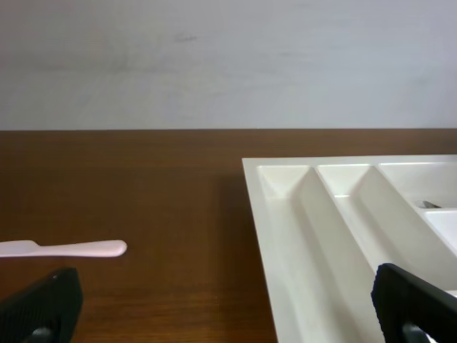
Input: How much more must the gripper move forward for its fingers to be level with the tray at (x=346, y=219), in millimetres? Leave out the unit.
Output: 193
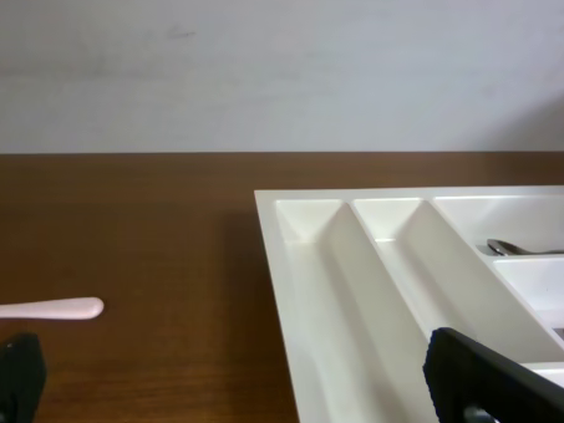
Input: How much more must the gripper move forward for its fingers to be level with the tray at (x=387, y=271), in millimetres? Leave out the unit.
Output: 191
